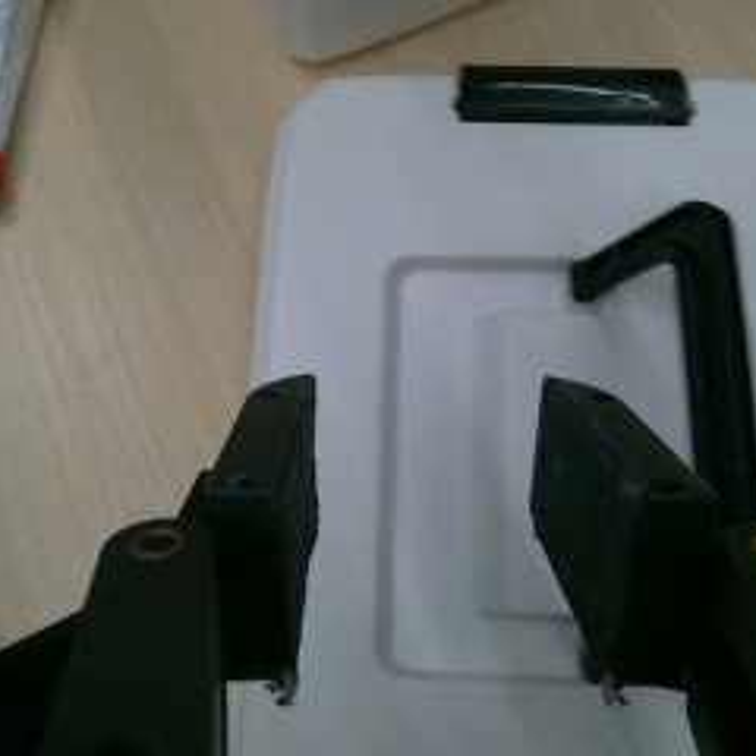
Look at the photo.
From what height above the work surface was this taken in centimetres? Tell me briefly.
The camera is at 20.6 centimetres.
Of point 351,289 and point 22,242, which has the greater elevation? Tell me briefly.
Point 351,289 is higher.
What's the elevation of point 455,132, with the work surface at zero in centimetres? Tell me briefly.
Its height is 2.9 centimetres.
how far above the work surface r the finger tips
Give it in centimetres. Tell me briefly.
I'd estimate 9.5 centimetres.
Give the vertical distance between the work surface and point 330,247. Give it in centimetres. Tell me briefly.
It's 2.8 centimetres up.
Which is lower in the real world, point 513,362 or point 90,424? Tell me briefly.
Point 90,424 is lower.
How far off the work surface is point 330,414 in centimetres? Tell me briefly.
It's 2.6 centimetres up.
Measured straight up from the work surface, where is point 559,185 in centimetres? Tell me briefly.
It's 2.8 centimetres up.
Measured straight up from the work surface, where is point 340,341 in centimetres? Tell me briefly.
It's 2.7 centimetres up.
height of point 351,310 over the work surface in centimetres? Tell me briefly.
It's 2.7 centimetres up.
